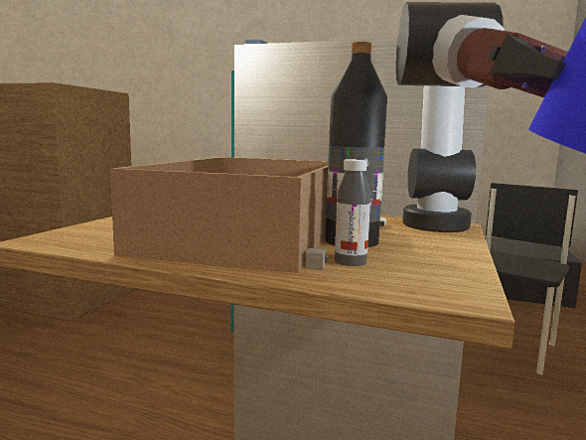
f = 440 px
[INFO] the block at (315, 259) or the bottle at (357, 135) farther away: bottle
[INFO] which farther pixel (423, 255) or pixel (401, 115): pixel (401, 115)
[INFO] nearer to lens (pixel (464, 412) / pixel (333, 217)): pixel (333, 217)
